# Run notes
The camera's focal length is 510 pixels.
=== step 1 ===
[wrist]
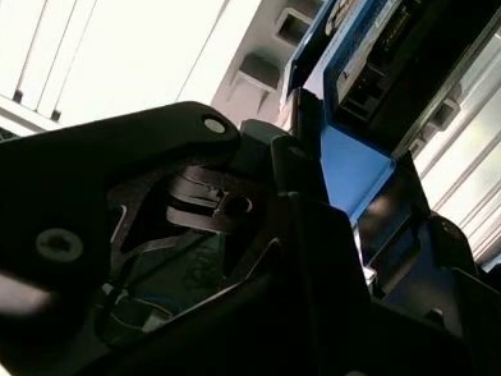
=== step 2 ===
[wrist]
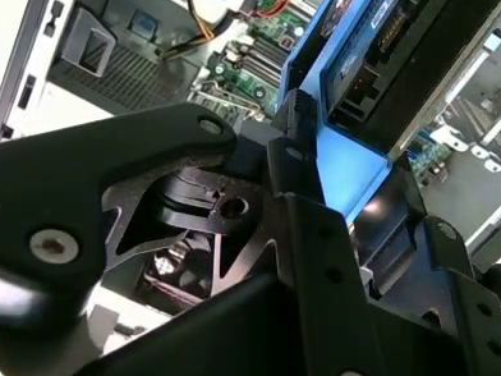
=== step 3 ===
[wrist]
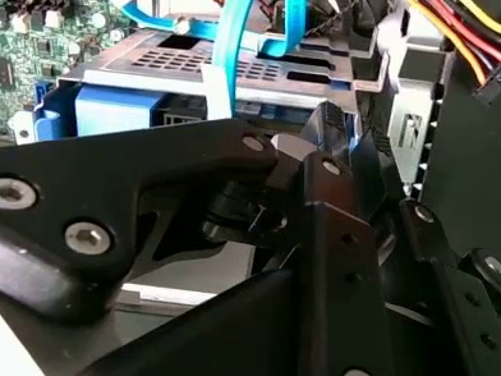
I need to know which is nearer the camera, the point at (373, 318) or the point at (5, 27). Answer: Going with the point at (373, 318).
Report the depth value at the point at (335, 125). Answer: I'd estimate 14.5 centimeters.
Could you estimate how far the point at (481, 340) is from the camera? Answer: Looks like 8.1 centimeters.
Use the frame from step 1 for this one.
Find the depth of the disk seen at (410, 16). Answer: Roughly 12.7 centimeters from the viewpoint.
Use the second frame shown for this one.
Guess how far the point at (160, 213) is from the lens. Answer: 10.9 centimeters from the camera.
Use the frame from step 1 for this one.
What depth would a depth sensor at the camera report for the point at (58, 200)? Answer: Looks like 7.8 centimeters.
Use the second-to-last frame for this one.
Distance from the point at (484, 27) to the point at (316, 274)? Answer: Roughly 9.0 centimeters in a straight line.
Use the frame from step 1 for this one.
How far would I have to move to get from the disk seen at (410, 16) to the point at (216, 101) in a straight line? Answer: Just about 38.4 centimeters.
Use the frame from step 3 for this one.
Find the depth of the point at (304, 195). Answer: Looks like 10.7 centimeters.
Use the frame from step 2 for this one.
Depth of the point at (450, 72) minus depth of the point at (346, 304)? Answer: Roughly 5.6 centimeters.
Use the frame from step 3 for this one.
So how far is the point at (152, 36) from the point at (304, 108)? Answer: Approximately 10.2 centimeters.
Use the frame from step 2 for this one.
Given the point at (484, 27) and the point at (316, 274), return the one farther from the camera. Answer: It's the point at (484, 27).
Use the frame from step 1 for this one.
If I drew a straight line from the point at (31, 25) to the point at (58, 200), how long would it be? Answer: Roughly 47.8 centimeters in a straight line.
